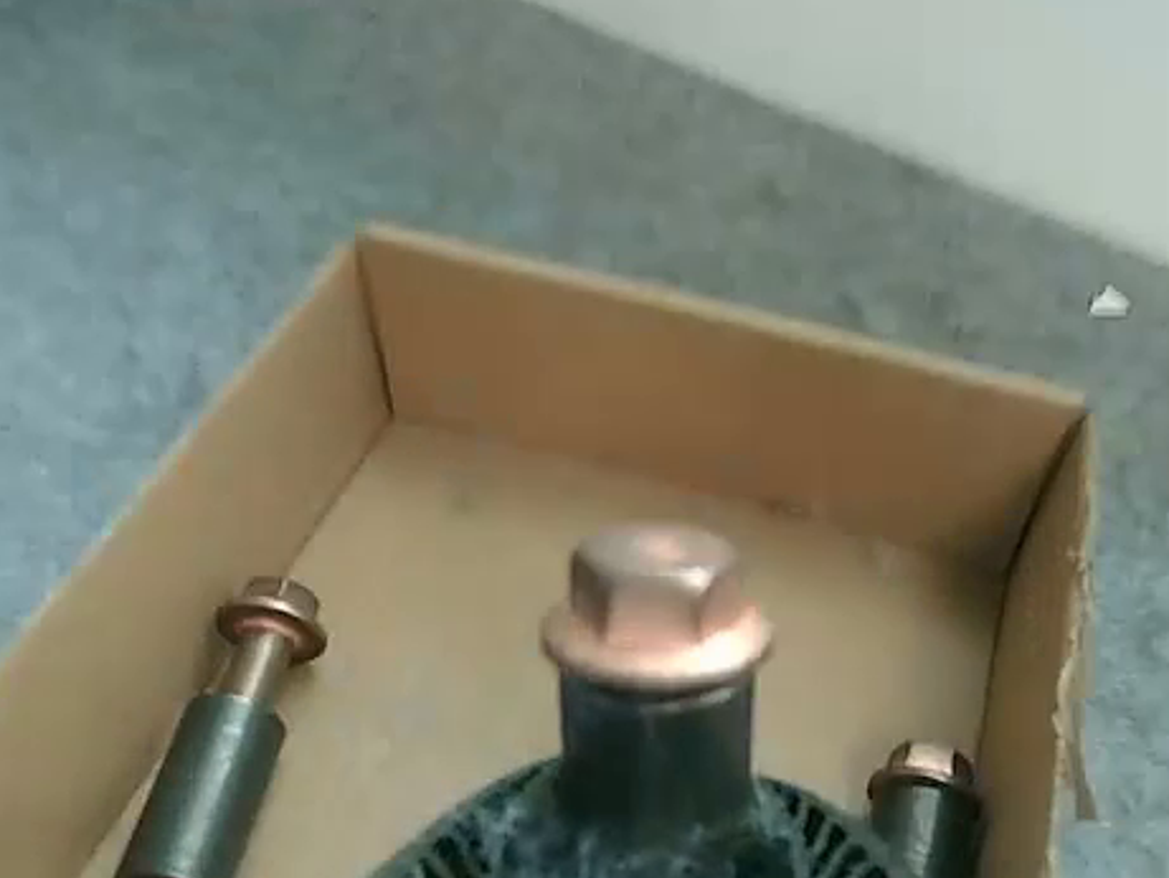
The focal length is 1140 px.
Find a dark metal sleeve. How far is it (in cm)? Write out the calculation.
Pixel: (191, 831)
Edge pixels: (152, 784), (251, 822)
Span in the image = √((251 − 152)² + (822 − 784)²) = 106 px
Physical span ≈ 1.8 cm
Depth = focal length × physical span / span in the image = 1140 × 1.8 / 106 = 19.4 cm
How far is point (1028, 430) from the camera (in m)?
0.227
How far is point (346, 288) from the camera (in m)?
0.238
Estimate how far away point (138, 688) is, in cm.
20.1
